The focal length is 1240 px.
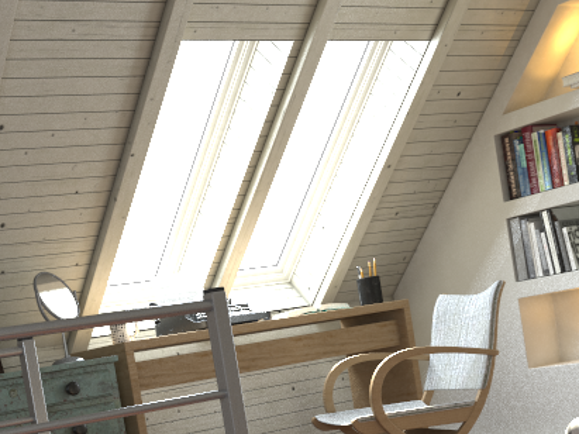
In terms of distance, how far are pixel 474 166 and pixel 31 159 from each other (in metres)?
2.03

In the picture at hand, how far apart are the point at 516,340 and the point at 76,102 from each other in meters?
2.15

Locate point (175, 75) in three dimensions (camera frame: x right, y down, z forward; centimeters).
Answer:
(-40, -49, 449)

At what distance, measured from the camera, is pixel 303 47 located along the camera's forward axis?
4382 mm

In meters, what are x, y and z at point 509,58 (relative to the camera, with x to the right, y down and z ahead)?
(0.83, -0.59, 5.10)

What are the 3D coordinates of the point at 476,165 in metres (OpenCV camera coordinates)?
(0.75, -0.19, 5.26)

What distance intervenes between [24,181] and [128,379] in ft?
2.40

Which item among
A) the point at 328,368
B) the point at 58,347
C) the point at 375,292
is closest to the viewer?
the point at 58,347

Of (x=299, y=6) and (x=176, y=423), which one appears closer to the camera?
(x=299, y=6)

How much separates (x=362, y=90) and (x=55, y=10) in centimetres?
161

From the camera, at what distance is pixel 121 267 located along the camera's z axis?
4.90 m

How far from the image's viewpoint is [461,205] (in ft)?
17.5

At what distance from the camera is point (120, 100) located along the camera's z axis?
4.05 metres

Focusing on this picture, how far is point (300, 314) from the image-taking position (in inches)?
197

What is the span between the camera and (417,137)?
507 cm

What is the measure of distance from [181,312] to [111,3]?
68.7 inches

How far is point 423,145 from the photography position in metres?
5.12

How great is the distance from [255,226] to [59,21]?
1293mm

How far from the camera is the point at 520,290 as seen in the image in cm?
511

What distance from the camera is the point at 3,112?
3.80 meters

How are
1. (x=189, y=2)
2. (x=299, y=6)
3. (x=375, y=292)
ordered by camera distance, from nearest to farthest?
(x=189, y=2)
(x=299, y=6)
(x=375, y=292)

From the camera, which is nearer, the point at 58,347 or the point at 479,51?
the point at 58,347
